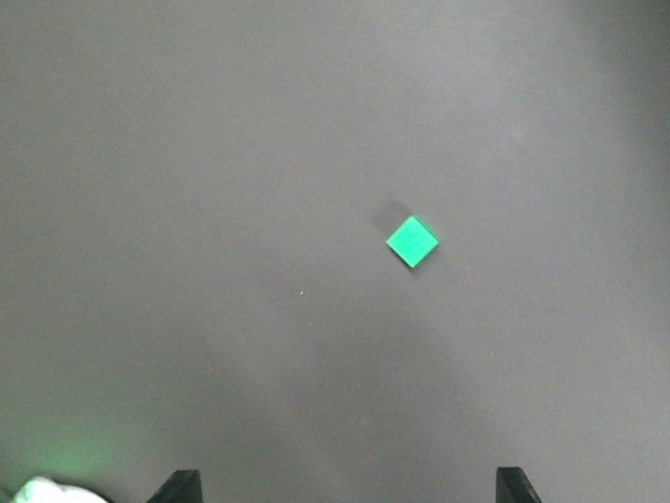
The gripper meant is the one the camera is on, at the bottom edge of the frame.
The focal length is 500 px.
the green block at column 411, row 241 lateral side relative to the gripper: right
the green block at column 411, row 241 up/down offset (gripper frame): up by 4 in
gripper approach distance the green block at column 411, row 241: 14 in
